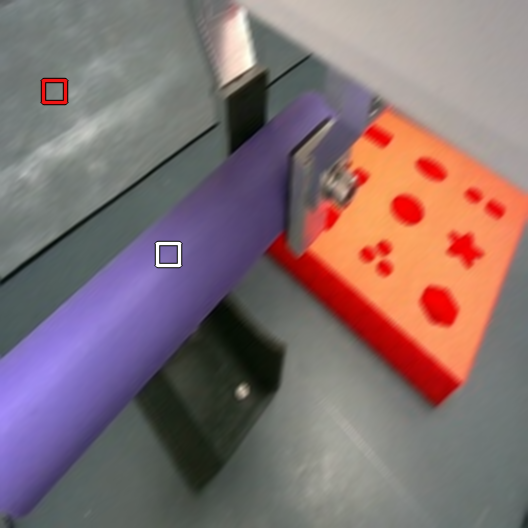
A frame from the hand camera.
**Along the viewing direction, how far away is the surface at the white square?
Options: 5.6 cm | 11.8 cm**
11.8 cm

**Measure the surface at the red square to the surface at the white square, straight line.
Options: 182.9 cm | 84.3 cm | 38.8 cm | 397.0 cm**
38.8 cm

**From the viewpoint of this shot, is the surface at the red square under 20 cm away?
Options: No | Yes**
No

